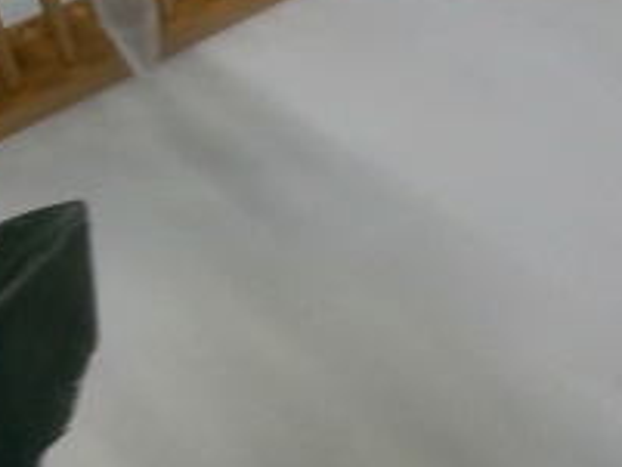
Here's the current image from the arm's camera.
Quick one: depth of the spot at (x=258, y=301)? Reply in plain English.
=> The camera is 265 mm from the spot at (x=258, y=301).
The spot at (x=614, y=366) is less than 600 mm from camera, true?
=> Yes
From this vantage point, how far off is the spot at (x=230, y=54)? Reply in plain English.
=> It's about 370 mm away.
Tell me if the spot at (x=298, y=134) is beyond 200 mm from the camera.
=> Yes
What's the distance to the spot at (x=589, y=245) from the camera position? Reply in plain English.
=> That's 278 mm.
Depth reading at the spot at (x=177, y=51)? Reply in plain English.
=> Roughly 371 mm.
